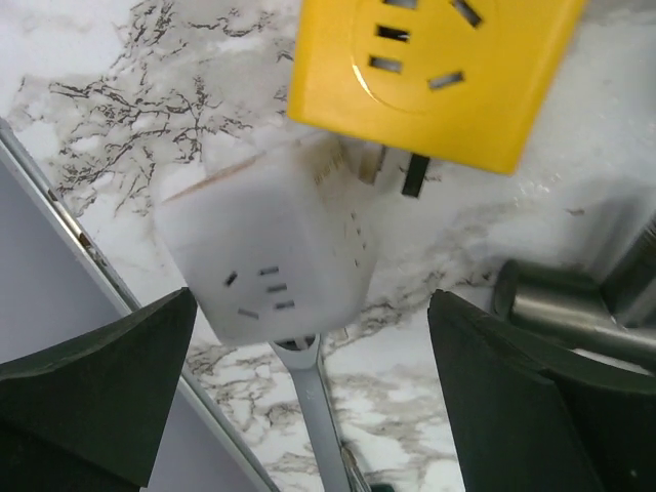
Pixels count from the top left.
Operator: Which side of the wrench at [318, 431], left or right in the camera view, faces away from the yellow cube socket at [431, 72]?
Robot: Left
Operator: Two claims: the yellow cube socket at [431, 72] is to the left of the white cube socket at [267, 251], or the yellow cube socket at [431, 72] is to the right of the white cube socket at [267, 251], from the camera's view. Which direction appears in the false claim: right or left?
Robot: Left
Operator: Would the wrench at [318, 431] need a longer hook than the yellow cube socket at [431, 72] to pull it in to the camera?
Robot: Yes
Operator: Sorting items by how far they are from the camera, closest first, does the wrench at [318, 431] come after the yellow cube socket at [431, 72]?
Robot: Yes
